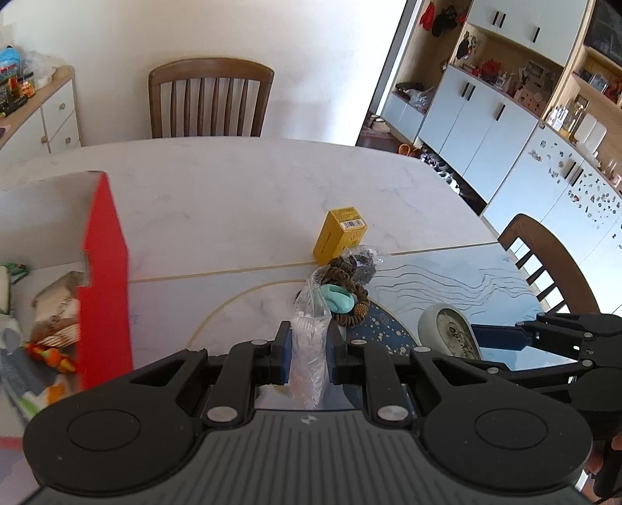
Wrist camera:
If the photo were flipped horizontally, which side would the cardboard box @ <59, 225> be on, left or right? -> right
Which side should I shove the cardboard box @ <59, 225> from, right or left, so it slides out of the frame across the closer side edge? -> right
